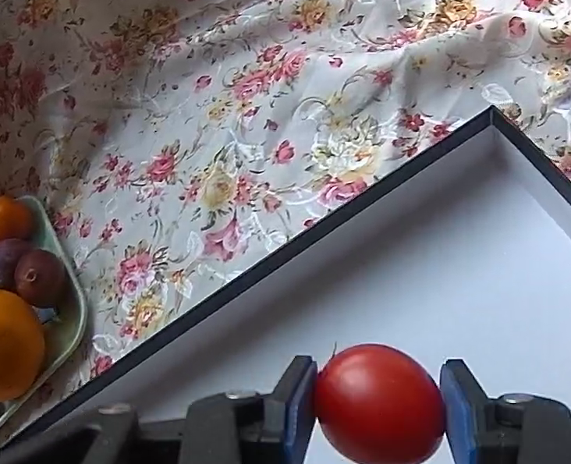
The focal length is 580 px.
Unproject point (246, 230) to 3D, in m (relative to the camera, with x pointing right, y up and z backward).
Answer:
(-0.022, 0.001, -0.328)

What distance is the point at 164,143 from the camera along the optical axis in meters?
0.388

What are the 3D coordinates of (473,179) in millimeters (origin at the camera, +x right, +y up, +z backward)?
(95, 27, -284)

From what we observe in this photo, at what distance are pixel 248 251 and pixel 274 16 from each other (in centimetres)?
17.1

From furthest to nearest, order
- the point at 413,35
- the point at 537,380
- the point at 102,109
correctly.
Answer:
the point at 102,109
the point at 413,35
the point at 537,380

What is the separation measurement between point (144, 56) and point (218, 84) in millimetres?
72

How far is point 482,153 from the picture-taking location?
27.8 cm

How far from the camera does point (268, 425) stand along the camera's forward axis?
96 millimetres

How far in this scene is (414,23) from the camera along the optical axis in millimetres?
352

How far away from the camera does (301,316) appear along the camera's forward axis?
0.290 metres

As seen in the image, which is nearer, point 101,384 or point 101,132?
point 101,384

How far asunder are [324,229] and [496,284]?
86 millimetres

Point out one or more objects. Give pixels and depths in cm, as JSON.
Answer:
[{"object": "red tomato", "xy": [379, 405], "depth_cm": 11.6}]

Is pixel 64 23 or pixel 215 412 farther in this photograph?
pixel 64 23

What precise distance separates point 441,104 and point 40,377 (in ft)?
0.956

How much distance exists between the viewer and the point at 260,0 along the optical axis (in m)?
0.420

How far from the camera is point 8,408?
0.340 m

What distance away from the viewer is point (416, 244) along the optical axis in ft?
0.932
